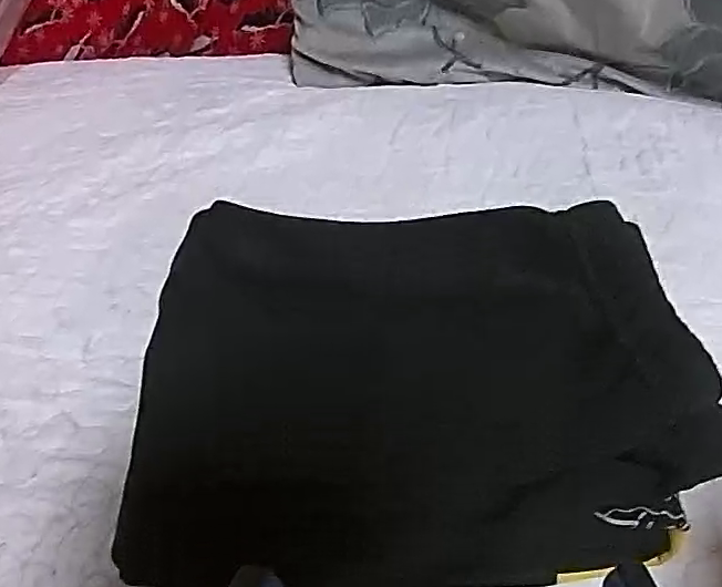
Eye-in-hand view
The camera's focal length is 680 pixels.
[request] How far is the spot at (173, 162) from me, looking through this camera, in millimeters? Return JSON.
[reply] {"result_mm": 402}
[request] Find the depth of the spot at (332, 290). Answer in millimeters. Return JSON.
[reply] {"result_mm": 235}
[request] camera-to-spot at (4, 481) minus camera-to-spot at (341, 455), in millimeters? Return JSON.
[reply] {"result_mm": 45}
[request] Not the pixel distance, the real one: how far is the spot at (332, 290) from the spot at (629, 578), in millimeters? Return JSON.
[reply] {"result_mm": 154}
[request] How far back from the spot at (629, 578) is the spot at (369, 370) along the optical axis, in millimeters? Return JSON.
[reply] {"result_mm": 114}
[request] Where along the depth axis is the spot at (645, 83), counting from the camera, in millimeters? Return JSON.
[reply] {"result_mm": 478}
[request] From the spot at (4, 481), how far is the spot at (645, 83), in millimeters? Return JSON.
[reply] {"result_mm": 491}
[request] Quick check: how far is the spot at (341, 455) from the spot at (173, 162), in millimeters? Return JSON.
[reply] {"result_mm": 267}
